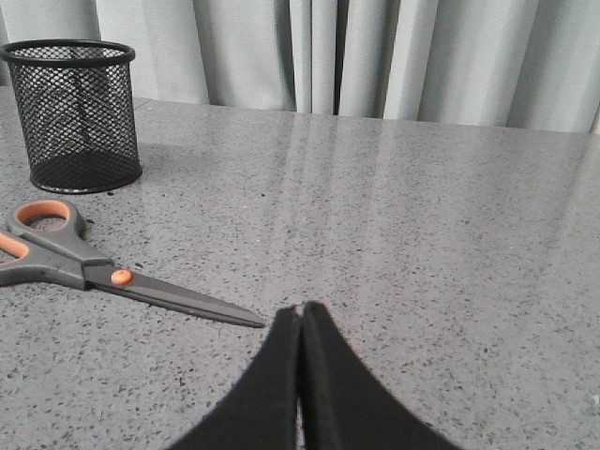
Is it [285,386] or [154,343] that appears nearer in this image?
[285,386]

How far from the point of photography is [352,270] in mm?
269

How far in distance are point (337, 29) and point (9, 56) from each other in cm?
37.5

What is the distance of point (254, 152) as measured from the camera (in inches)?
17.33

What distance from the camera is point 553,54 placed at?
1.824ft

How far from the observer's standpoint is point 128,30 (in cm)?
56.5

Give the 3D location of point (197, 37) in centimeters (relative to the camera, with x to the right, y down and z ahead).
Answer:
(-13.0, -21.9, 56.8)

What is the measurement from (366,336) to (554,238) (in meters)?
0.177

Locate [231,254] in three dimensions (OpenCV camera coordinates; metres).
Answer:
(-0.044, 0.024, 0.278)

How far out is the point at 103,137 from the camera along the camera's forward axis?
0.330m

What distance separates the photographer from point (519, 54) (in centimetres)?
54.3

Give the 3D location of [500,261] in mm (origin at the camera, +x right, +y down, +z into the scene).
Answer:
(122, 28, 287)

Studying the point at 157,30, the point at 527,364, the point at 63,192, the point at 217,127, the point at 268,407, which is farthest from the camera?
the point at 157,30

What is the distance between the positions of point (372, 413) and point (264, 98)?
592 mm

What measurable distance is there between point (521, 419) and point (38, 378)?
0.642ft

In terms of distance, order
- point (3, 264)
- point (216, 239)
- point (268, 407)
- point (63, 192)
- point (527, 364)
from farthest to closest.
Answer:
point (63, 192) > point (216, 239) > point (3, 264) > point (527, 364) > point (268, 407)

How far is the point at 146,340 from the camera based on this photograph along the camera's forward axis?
21.2 cm

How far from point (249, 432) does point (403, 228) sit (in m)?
0.266

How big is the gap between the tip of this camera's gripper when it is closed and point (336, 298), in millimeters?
130

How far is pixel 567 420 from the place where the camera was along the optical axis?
184 mm

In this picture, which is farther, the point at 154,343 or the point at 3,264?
the point at 3,264

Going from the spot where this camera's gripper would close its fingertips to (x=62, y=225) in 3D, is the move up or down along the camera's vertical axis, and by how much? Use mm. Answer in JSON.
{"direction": "up", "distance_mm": 25}

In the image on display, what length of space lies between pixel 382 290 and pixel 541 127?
459mm

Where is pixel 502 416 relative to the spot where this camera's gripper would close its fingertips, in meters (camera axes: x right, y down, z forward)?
(0.078, 0.048, 0.067)

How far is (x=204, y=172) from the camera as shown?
0.391 m

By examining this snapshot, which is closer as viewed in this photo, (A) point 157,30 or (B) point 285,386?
(B) point 285,386

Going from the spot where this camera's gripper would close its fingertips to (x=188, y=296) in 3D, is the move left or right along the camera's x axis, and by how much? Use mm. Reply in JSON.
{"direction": "left", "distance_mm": 59}
